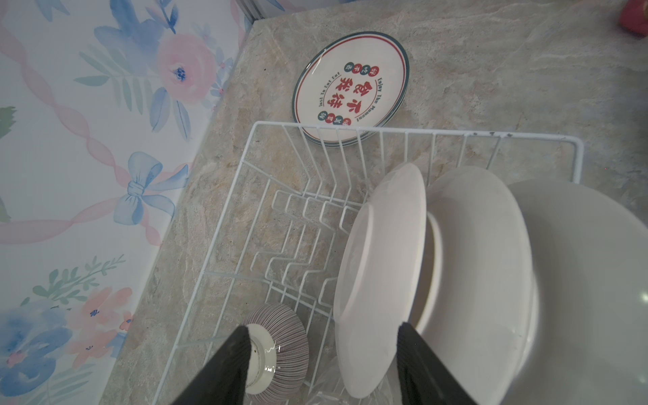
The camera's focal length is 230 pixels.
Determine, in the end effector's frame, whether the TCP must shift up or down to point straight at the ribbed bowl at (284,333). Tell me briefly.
The gripper should go down.
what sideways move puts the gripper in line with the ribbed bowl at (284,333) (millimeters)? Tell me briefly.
Looks like 40 millimetres to the left.
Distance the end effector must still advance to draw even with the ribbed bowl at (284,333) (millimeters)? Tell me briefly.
Approximately 124 millimetres.
